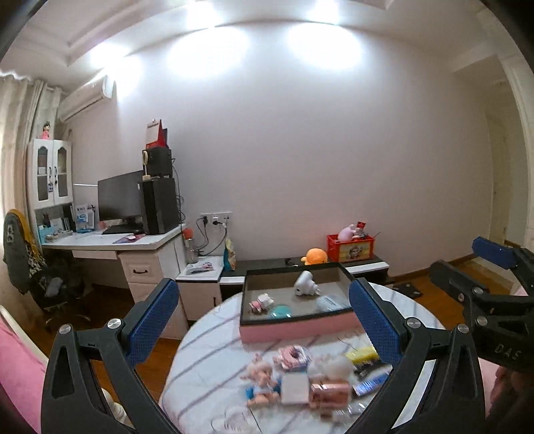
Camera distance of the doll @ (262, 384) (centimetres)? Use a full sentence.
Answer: The estimated depth of the doll @ (262, 384) from the camera is 21.8 centimetres.
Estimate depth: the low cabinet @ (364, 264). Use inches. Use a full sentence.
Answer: In this image, the depth of the low cabinet @ (364, 264) is roughly 51.6 inches.
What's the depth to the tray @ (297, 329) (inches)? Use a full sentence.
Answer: From where the picture was taken, the tray @ (297, 329) is about 13.8 inches away.
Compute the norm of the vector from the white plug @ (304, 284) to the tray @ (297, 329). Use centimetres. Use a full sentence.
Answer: The 3D distance between the white plug @ (304, 284) and the tray @ (297, 329) comes to 15.7 centimetres.
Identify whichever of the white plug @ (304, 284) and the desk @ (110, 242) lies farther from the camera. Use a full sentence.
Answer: Of the white plug @ (304, 284) and the desk @ (110, 242), the more distant from the viewpoint is the desk.
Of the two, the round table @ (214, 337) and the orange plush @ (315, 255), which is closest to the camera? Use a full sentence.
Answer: The nearer to the camera, of the round table @ (214, 337) and the orange plush @ (315, 255), is the round table.
